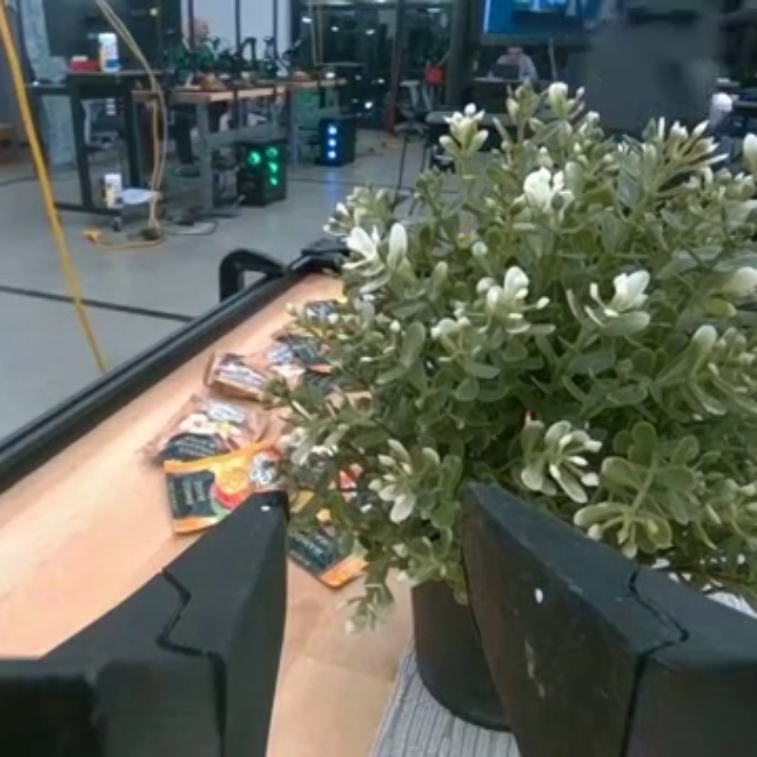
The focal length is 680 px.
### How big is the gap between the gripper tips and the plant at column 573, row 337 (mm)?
84 millimeters

